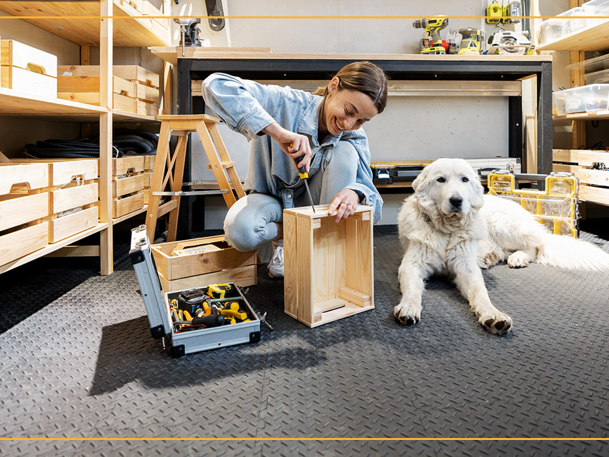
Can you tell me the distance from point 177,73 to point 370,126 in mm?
1327

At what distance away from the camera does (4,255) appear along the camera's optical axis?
1.46 meters

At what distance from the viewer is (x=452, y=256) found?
1.85 m

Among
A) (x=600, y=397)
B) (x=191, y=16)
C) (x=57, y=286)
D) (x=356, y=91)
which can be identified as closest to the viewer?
(x=600, y=397)

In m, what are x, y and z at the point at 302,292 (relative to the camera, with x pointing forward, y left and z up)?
(1.52, 0.00, -0.20)

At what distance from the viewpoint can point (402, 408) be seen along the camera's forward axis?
3.29 ft

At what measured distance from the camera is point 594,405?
96cm

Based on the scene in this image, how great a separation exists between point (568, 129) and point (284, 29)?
2.11 meters

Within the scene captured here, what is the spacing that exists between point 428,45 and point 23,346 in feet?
8.92

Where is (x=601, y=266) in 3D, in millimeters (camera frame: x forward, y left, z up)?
(2093, -1302, -168)

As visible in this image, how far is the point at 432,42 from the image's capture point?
3114 millimetres

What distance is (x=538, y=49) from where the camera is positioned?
313cm

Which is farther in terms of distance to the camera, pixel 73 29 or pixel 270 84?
pixel 270 84

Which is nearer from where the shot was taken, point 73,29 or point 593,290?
point 593,290

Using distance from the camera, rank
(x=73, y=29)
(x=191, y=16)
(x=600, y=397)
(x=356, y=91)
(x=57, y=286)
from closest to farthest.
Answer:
(x=600, y=397), (x=356, y=91), (x=57, y=286), (x=73, y=29), (x=191, y=16)

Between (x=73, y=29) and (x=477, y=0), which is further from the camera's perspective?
(x=477, y=0)

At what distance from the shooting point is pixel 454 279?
6.15ft

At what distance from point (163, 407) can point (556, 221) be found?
235 centimetres

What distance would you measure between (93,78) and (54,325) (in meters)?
1.17

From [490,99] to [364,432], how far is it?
10.1ft

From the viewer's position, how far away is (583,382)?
1.06m

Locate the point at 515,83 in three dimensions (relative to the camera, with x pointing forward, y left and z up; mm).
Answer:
(3253, -1417, 974)

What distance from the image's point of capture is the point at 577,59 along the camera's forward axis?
328cm
